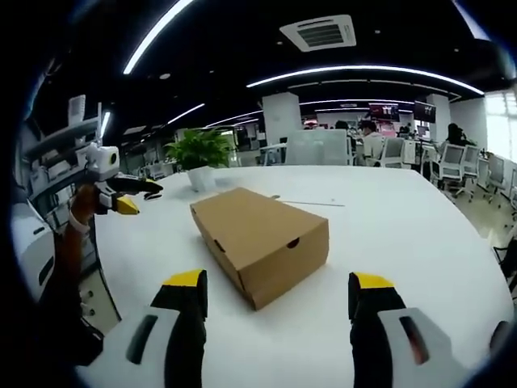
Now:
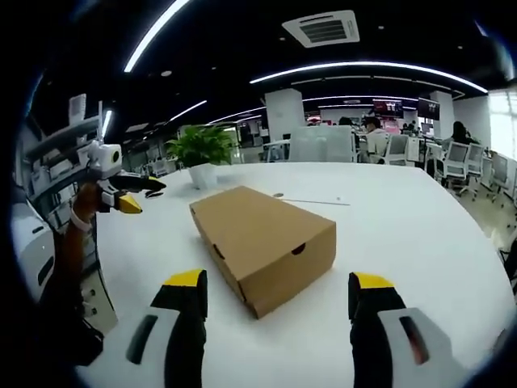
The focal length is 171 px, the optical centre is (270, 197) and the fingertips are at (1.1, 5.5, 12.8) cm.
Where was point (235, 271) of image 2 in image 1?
[235, 262]
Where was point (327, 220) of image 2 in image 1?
[320, 217]
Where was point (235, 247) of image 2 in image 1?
[235, 242]
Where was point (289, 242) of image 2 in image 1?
[284, 237]
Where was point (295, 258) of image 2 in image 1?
[290, 251]
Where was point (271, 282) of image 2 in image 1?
[268, 273]
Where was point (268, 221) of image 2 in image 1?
[265, 219]
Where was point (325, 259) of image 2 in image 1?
[318, 254]
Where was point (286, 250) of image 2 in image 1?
[281, 244]
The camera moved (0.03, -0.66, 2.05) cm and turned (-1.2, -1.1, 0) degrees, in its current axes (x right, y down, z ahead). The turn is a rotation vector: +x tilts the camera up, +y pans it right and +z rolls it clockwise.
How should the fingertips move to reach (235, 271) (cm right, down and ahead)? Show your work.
Match in image 1: (235, 262)
Lens distortion: too large to triangulate
Depth by eye ~ 16.7 cm
Right of the camera ~ -3.8 cm
Down from the camera ~ 7.9 cm
From the fingertips = (right, down, depth) - fingertips = (-3.8, 7.9, 16.7) - (1.1, 5.5, 12.8) = (-4.9, 2.4, 3.9) cm
Between the fingers? no
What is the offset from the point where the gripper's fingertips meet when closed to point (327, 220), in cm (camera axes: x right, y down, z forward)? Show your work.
Match in image 1: (320, 217)
Lens distortion: small
Without the rotation = (320, 217) rotated by (1.2, 1.1, 0) degrees = (323, 213)
Shift in y = 213 - 220 = -7 px, too small to triangulate
Depth by eye ~ 23.5 cm
Right of the camera ~ 8.2 cm
Down from the camera ~ 3.3 cm
From the fingertips = (right, down, depth) - fingertips = (8.2, 3.3, 23.5) - (1.1, 5.5, 12.8) = (7.1, -2.2, 10.7) cm
Between the fingers? no
